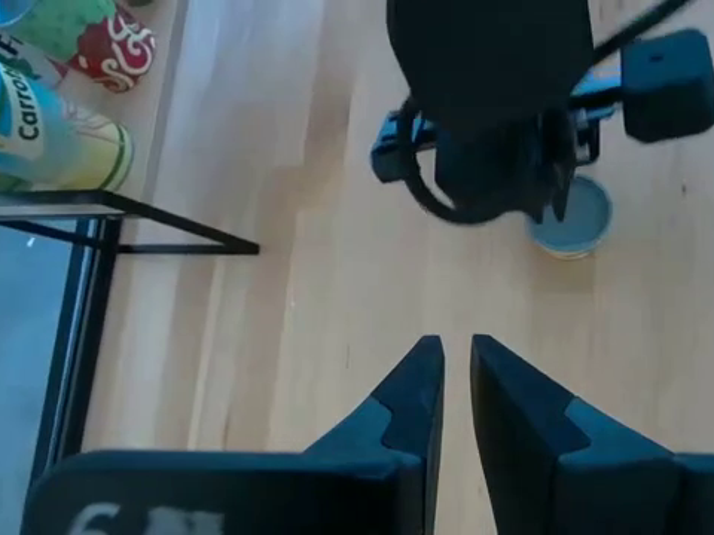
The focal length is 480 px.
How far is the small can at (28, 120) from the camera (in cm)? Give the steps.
Physical size ~ 6.2 cm
Edges: (11, 173), (40, 85)
Size in pixels = sqrt((40 - 11)**2 + (173 - 85)**2) = 93 px
Distance from the camera = focal length * physical size / size in pixels = 480 * 6.2 / 93 = 32.0 cm
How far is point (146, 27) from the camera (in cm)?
39.0
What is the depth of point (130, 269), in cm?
55.2
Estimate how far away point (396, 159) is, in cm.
29.4
